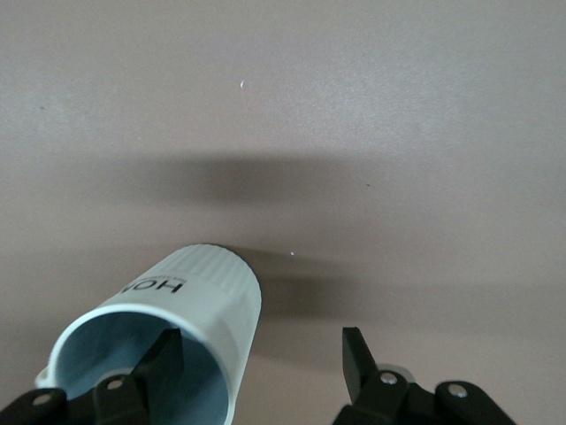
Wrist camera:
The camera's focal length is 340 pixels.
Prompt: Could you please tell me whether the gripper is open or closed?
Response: Open

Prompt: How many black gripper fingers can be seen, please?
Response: Two

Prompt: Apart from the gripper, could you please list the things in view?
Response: A white mug with a blue inside, a plain greyish surface

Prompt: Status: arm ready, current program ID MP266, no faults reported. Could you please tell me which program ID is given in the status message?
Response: The program ID is MP266.

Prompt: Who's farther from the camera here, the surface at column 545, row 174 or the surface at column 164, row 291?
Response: surface at column 545, row 174

